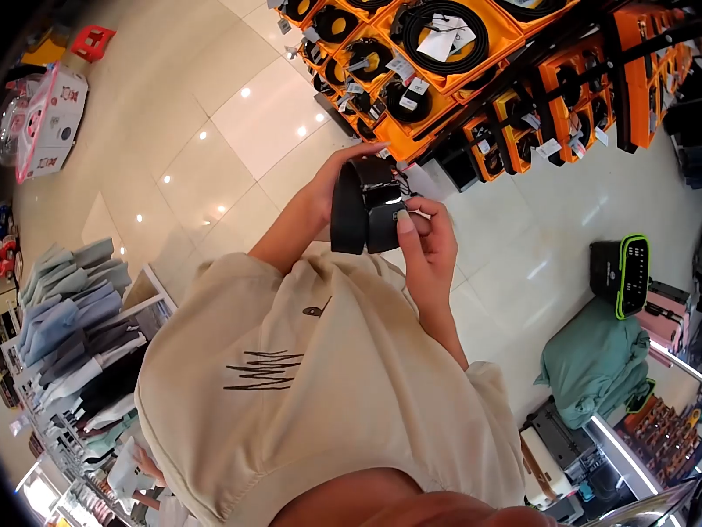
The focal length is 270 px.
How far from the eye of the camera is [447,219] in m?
0.262

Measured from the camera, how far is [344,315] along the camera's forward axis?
0.952 ft

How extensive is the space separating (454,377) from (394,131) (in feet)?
2.608

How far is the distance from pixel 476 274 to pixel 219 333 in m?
1.490

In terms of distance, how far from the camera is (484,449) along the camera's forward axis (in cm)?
21.2

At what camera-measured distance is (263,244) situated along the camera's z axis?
0.359m

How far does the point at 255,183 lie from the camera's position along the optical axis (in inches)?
56.30

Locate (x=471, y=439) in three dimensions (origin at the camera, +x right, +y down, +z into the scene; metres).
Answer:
(0.121, 0.181, 0.216)

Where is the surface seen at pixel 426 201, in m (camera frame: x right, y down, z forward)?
(0.075, -0.063, 0.261)

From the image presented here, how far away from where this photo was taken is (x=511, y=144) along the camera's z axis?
73.6 cm

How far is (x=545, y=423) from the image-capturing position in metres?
1.432

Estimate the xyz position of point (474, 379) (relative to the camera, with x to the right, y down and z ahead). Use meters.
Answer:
(0.200, 0.189, 0.382)

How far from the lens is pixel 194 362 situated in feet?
0.593

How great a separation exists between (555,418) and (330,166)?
2296mm

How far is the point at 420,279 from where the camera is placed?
0.276 metres

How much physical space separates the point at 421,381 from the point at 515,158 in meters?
0.864
